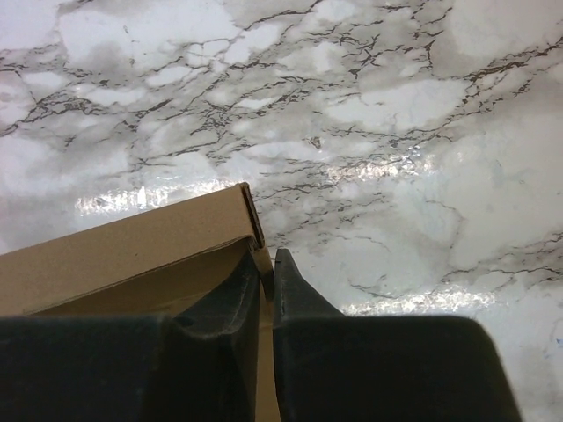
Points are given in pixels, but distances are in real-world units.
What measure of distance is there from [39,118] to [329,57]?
15.9 centimetres

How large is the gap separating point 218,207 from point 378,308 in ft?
0.378

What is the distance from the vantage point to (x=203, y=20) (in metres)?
0.184

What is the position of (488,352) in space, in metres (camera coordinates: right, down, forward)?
(0.019, 0.013, 0.032)

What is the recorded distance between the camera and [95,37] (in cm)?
18.4

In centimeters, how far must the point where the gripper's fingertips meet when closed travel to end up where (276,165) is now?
5.7

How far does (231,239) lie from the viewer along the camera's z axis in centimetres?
10.6

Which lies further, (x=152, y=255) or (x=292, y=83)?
(x=292, y=83)

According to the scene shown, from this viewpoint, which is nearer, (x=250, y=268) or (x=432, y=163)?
(x=250, y=268)

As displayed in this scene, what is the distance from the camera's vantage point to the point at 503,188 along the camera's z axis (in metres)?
0.184

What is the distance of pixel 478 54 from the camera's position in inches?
7.23

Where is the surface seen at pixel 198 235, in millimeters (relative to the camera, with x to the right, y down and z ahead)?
(-27, 7, 108)

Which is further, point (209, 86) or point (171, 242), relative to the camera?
point (209, 86)

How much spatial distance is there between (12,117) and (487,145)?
0.256m

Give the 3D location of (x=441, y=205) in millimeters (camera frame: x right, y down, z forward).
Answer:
(84, -4, 184)

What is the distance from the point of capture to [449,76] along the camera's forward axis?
0.603 feet

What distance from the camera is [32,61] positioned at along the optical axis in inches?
7.23

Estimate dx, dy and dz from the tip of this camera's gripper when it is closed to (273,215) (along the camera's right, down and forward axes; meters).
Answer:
(0.000, -0.018, 0.035)

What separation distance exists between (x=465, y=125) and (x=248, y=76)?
119 millimetres

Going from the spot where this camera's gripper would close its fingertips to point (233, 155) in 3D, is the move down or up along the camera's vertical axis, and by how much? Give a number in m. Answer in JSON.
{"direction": "up", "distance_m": 0.050}

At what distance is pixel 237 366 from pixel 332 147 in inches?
5.20

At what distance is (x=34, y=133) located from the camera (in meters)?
0.184

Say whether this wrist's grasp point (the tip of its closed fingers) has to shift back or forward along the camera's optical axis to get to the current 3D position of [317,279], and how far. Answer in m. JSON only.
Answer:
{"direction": "forward", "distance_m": 0.035}

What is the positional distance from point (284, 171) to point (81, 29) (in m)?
0.134

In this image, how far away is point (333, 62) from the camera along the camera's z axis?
18.4 cm
